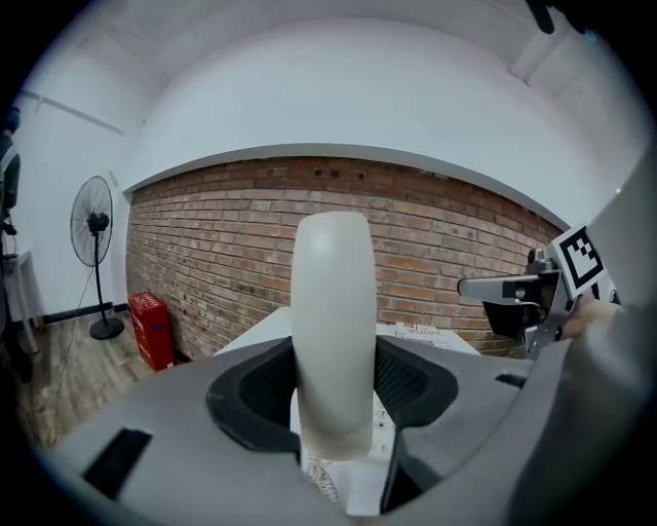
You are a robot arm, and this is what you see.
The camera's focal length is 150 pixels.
Compute the depth of point <348, 122> in camera coordinates. No need to be exact.
=> 0.48 m.
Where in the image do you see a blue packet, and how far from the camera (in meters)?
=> Not in view.
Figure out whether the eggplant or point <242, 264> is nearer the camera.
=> Not in this picture.
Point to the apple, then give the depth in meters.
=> No apple visible.
Is point <311, 317> or point <295, 177> the nearer one?
=> Point <311, 317>.
